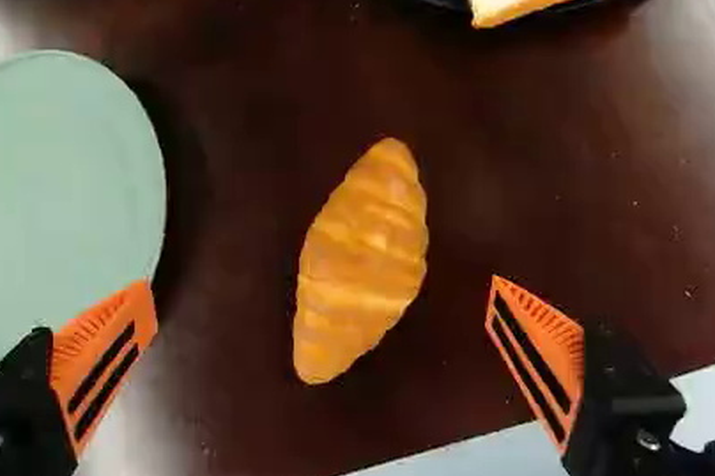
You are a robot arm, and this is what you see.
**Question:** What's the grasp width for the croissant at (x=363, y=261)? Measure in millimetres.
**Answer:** I'd say 67 mm.

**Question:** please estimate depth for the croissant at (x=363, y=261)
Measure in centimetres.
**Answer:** The camera is 21.4 cm from the croissant at (x=363, y=261).

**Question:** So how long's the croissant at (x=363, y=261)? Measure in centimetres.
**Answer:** I make the croissant at (x=363, y=261) about 12.2 cm.

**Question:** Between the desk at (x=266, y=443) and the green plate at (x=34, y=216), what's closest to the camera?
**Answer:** The desk, it seems.

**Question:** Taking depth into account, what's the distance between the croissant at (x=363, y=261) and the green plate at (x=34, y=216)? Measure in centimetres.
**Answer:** They're about 26.4 cm apart.

